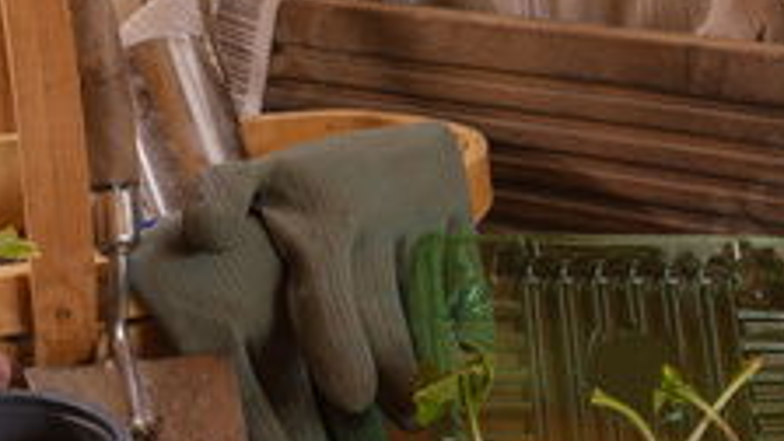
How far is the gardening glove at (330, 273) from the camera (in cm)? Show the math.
Edge pixels: (162, 227), (476, 225)
True size ≈ 17.3 cm
Size in the image = √((476 − 162)² + (227 − 225)²) = 314 px
Focal length ≈ 1680 px
Distance from the camera = focal length × true size ÷ size in the image = 1680 × 17.3 ÷ 314 = 92.6 cm
